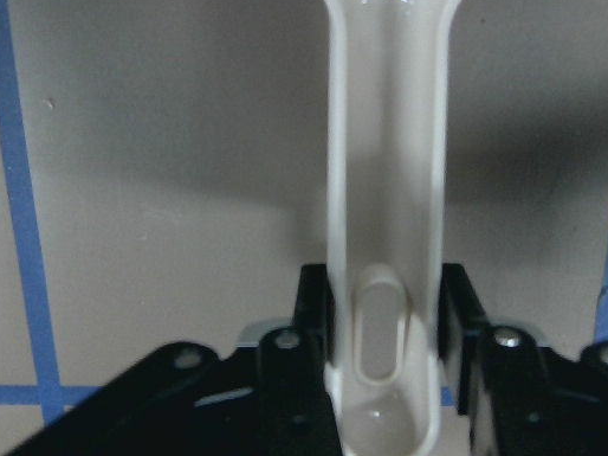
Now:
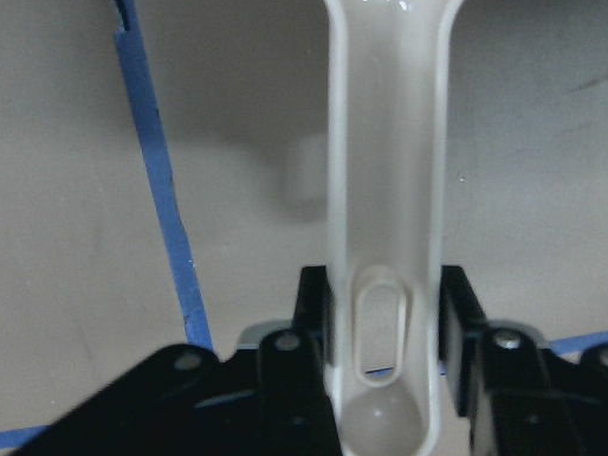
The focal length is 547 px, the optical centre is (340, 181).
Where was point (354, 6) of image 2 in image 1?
moved
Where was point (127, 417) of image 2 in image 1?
on the gripper
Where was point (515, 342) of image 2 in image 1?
on the gripper
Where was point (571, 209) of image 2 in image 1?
out of view
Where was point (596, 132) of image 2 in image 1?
out of view
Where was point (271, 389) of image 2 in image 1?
on the gripper
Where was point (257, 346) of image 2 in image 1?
on the gripper
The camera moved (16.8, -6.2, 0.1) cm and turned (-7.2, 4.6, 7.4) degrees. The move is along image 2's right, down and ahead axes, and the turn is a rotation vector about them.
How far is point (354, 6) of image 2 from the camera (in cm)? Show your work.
Same point in image 1: it moved, so can't triangulate
Depth by eye: about 15.5 cm
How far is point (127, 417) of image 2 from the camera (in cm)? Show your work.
Same point in image 1: it moves with the camera, so can't triangulate
Depth by eye: about 8.7 cm
